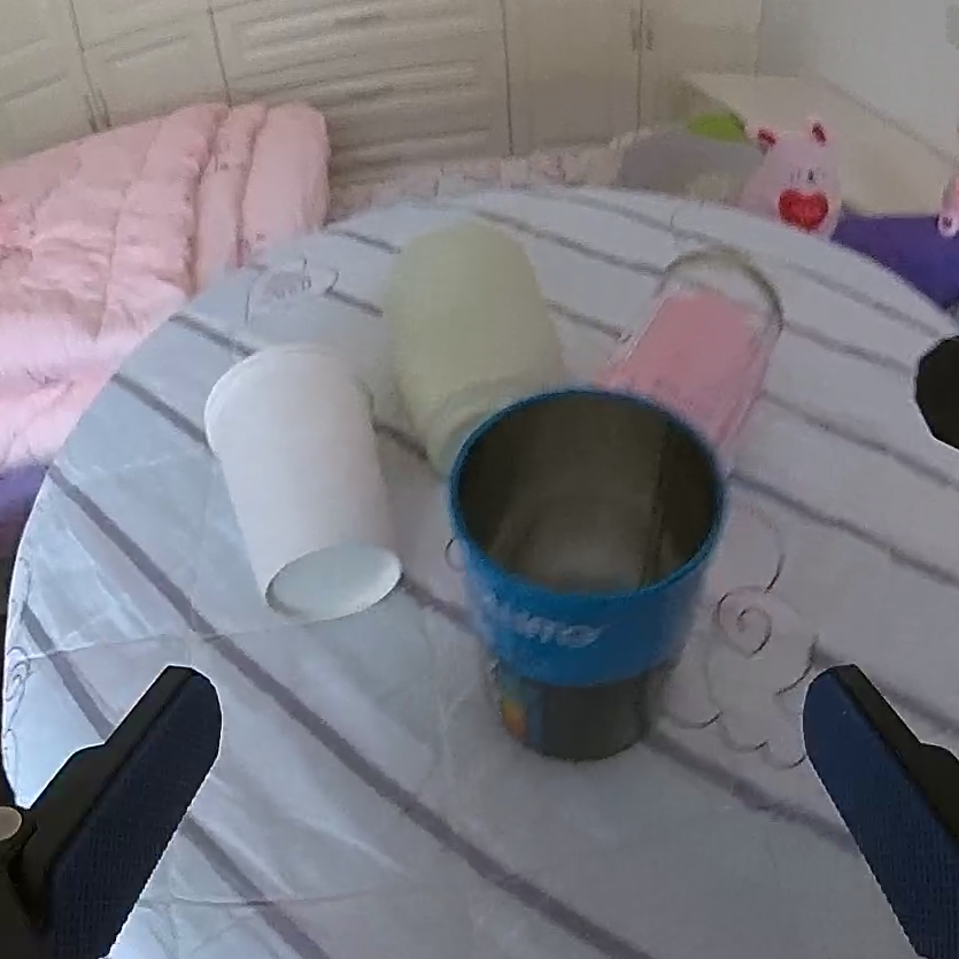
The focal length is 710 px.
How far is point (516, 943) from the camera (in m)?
0.177
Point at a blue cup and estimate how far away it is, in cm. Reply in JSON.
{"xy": [589, 503], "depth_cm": 21.0}
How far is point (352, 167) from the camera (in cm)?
189.5
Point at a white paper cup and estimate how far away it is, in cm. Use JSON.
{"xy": [289, 431], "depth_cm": 25.5}
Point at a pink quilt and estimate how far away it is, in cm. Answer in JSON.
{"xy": [21, 291], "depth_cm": 77.7}
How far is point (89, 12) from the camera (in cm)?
137.0
